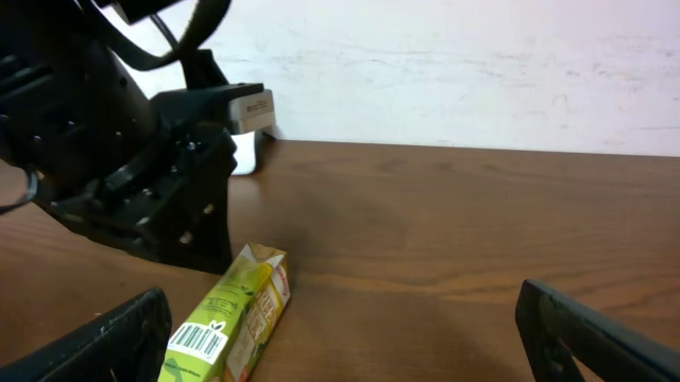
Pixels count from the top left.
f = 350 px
alignment move for the green packet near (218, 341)? Report lengths in cm. Answer in a sentence.
The lateral and vertical move bringing the gripper in line with the green packet is 7.3 cm to the left and 10.1 cm down.

What's the range from the camera to the green packet? Report lengths in cm. Answer in a sentence.
In camera coordinates, the green packet has a depth of 21.0 cm.

